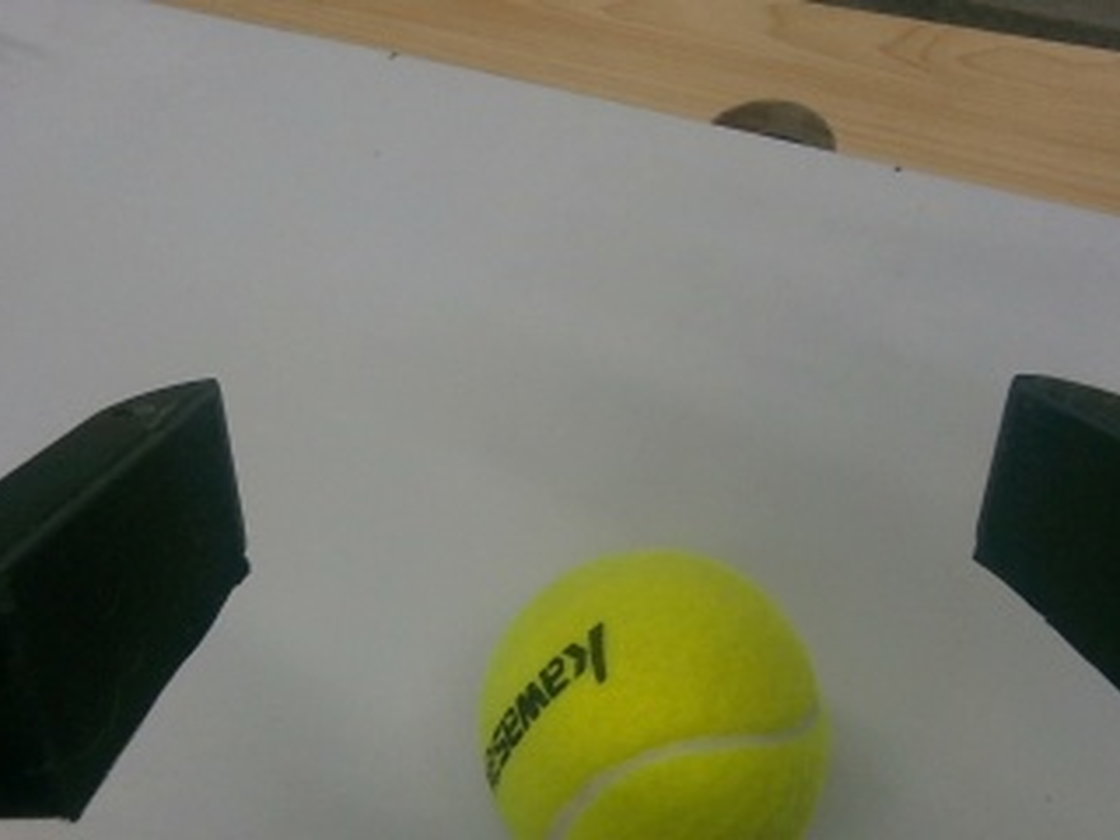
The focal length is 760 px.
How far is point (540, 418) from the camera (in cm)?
22.3
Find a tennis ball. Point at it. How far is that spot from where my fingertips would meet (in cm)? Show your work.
Where the fingertips would meet: at (615, 463), depth ≈ 11.2 cm
Tennis ball: at (652, 712), depth ≈ 12.0 cm
Ahead = object depth - fingertip depth = 12.0 - 11.2 = 0.8 cm
Right of the fingertips ≈ 0.7 cm
Down from the fingertips ≈ 4.0 cm
Distance = sqrt(ahead^2 + right^2 + down^2) = sqrt(0.8^2 + 0.7^2 + 4.0^2) = 4.1 cm
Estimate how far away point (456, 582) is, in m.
0.20
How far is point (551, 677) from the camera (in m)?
0.13
